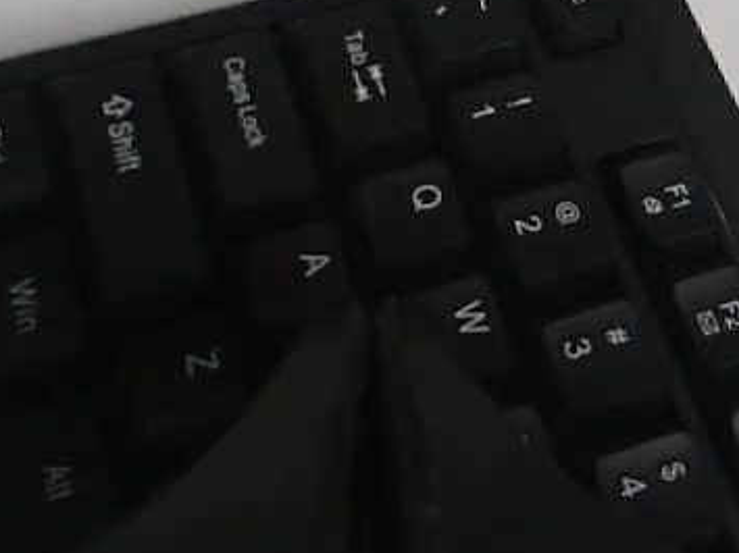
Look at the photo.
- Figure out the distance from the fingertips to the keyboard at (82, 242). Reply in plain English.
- Right now, the keyboard at (82, 242) is 53 millimeters from the gripper tips.
